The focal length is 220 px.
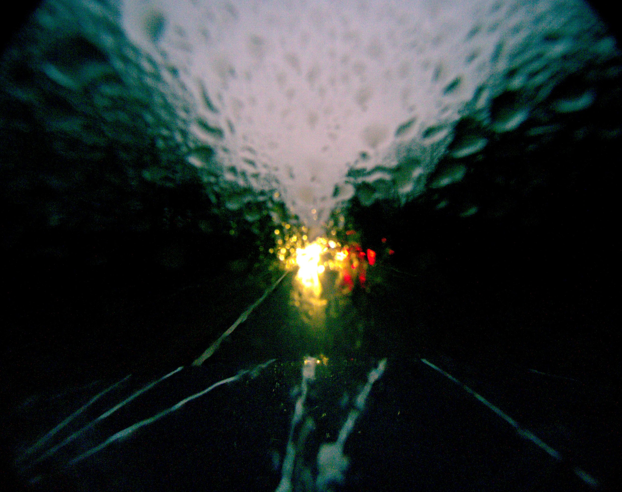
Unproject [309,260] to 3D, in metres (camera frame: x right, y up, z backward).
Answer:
(-0.40, -1.85, -32.85)

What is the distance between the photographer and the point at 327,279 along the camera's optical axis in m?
10.8

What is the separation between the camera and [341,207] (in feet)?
226

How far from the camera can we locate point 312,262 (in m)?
32.9

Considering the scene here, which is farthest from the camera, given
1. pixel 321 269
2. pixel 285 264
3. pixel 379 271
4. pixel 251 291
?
pixel 285 264

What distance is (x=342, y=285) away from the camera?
9154 mm

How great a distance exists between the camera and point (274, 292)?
8055 mm

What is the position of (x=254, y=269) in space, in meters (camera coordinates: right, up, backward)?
(-4.92, -1.77, -18.66)

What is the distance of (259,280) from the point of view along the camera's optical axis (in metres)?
11.8

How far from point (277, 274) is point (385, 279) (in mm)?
6691

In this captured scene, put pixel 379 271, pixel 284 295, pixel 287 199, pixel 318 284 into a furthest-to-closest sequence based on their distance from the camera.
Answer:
pixel 287 199 > pixel 379 271 > pixel 318 284 > pixel 284 295

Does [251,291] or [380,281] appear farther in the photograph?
[380,281]

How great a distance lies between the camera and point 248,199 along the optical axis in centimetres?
4742

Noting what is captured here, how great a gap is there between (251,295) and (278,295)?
1.05 metres

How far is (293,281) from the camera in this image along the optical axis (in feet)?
34.6

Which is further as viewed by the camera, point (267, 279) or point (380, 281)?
point (267, 279)

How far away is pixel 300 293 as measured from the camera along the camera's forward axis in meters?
7.79

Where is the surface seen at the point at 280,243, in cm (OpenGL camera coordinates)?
(-980, 145, -6745)

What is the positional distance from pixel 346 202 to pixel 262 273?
5986cm

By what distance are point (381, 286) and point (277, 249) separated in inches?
1942

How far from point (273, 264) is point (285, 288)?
14026 mm

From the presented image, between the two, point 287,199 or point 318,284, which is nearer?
point 318,284

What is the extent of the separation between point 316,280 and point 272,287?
8.19 feet
